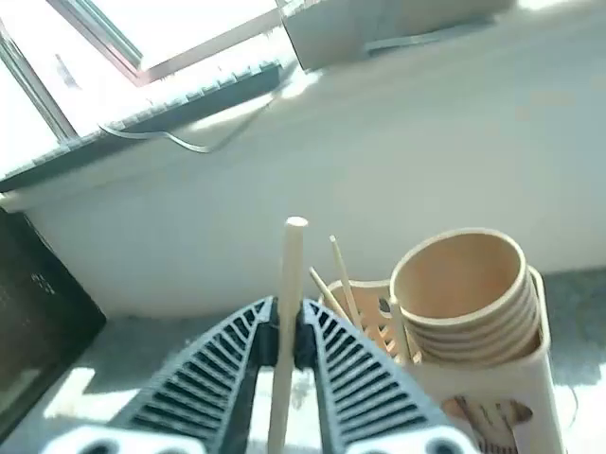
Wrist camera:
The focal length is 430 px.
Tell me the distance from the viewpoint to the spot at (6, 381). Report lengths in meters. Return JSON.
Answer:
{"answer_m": 0.653}
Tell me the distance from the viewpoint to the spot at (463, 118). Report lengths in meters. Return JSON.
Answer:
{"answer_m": 0.381}
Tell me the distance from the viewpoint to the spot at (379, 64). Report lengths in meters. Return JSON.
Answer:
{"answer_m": 0.348}
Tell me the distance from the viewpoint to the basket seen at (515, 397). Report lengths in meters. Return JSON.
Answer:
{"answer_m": 0.228}
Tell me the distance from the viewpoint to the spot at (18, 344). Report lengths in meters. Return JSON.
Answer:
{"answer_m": 0.674}
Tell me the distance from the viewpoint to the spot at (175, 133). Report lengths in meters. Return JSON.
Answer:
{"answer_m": 0.443}
